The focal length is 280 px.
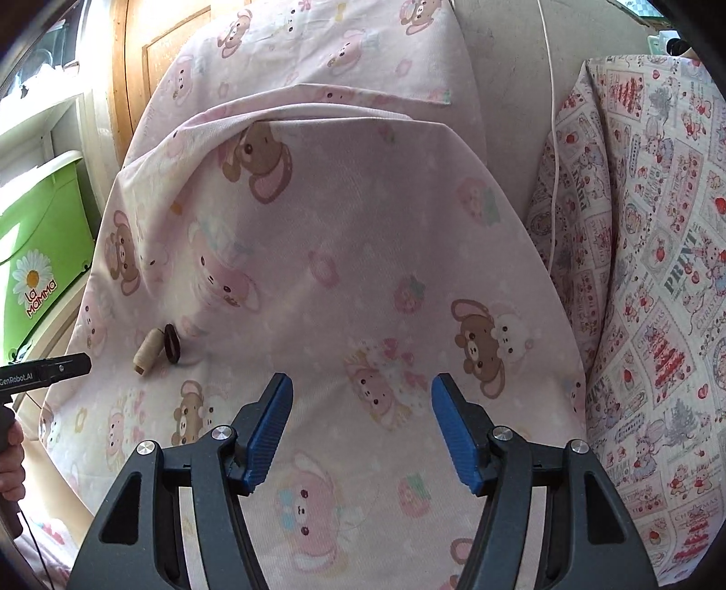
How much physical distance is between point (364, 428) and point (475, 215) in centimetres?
17.2

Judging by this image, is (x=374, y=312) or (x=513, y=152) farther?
(x=513, y=152)

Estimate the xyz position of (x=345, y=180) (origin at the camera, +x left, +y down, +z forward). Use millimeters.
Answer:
(10, -70, 144)

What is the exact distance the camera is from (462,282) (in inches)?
7.72

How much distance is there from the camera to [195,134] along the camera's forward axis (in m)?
0.126

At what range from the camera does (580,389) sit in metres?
0.205

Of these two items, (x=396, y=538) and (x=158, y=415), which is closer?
(x=396, y=538)

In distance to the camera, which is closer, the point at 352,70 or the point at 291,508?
the point at 291,508

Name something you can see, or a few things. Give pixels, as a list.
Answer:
- white cord [554, 136]
- patchwork-print cloth [658, 272]
- wooden door [136, 68]
- thread spool [149, 351]

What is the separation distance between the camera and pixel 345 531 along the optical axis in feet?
0.446

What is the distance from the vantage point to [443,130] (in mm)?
146

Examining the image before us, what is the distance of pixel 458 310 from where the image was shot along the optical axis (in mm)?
210

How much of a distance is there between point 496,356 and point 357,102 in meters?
0.245

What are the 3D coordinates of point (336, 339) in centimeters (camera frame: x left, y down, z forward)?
(2.1, 2.6, 21.8)

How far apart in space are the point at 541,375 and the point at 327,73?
0.374m

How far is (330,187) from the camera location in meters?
0.146

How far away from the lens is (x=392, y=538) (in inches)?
5.15

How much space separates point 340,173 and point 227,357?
199 millimetres
